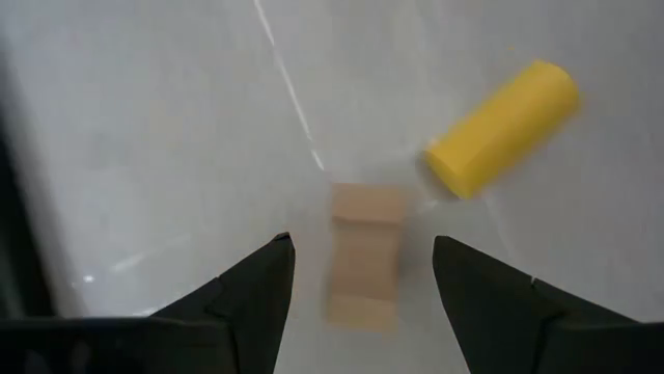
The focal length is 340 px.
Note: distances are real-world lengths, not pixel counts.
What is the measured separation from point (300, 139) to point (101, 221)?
118mm

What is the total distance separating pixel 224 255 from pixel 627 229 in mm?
191

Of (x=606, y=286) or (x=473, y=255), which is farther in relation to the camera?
(x=606, y=286)

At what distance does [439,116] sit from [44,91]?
0.714 feet

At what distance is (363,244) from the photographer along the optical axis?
147 millimetres

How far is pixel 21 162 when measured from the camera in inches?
7.37

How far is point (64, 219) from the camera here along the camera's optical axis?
18.3 cm

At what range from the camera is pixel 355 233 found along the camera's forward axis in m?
0.15

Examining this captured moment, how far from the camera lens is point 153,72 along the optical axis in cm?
18.2

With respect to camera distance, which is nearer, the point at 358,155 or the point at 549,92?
the point at 549,92

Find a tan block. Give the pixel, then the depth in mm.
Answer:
(364, 252), 146 mm

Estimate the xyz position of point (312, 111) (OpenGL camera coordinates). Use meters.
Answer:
(-0.011, 0.040, -0.171)

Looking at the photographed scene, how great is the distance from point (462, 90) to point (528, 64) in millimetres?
33

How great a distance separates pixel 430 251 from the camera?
0.16 metres

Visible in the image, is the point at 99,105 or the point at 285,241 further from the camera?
the point at 99,105

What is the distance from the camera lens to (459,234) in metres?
0.16

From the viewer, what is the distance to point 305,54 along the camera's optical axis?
173 mm

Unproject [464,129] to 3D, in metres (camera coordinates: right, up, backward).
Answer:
(0.054, 0.025, -0.139)
